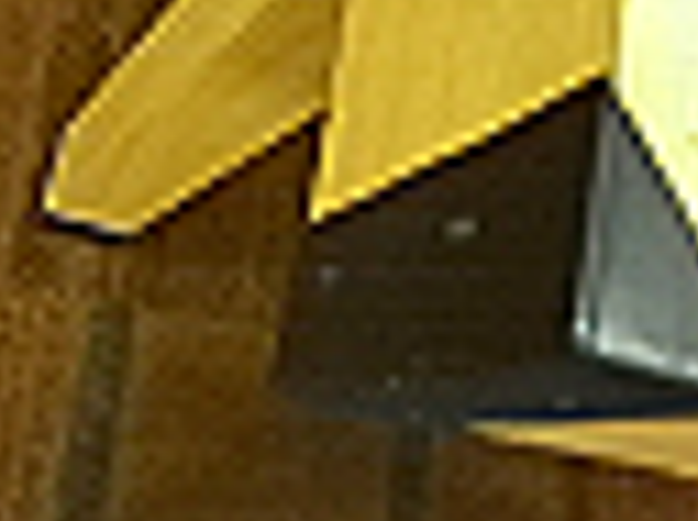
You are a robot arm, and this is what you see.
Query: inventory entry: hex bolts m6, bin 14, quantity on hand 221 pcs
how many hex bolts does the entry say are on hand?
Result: the entry lists 221 pcs on hand.
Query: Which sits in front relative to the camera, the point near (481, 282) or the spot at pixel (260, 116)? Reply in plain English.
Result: In the comparison between the point near (481, 282) and the spot at pixel (260, 116), the closer to the camera is the point near (481, 282).
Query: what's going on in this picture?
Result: it's a blurry close-up of yellow angular pieces along the top, with a dark boxy object and a grey piece behind them over a brown wood-like surface.
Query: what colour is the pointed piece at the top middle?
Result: yellow
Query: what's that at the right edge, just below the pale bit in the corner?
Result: a grey, shiny-looking piece
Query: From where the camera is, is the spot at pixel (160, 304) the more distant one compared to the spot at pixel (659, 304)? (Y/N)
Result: Y.
